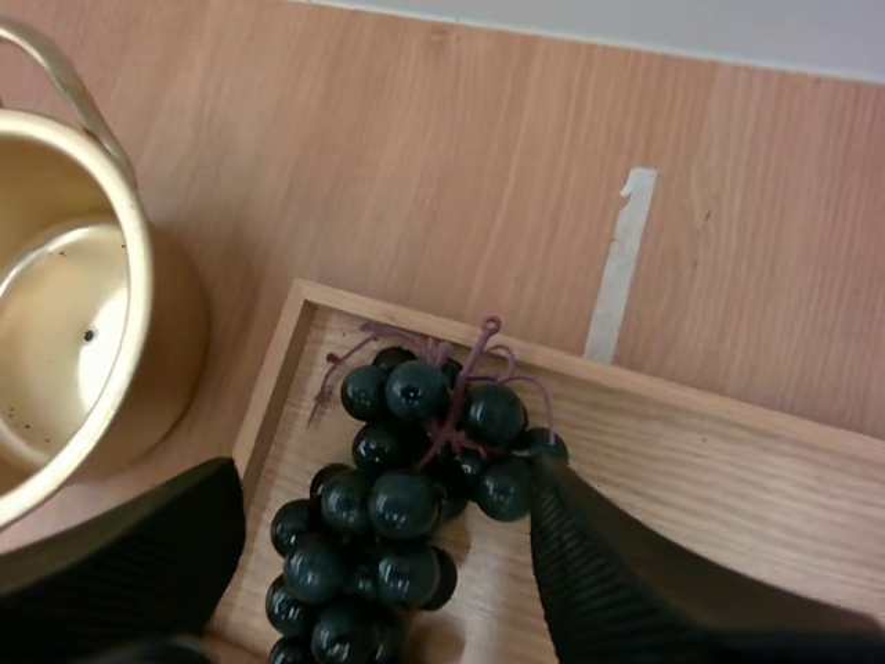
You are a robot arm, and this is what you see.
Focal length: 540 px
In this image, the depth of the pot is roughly 266 mm.
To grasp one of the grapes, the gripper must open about 22 mm.
